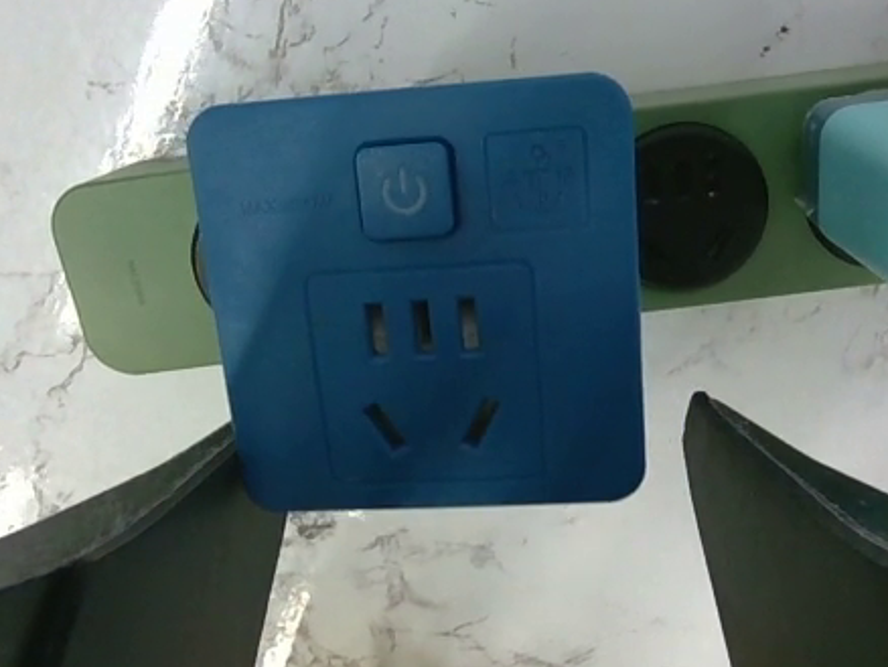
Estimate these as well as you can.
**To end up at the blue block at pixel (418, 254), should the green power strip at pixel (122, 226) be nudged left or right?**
right

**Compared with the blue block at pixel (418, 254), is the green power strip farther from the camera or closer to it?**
farther

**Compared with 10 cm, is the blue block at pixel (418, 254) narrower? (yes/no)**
Yes.

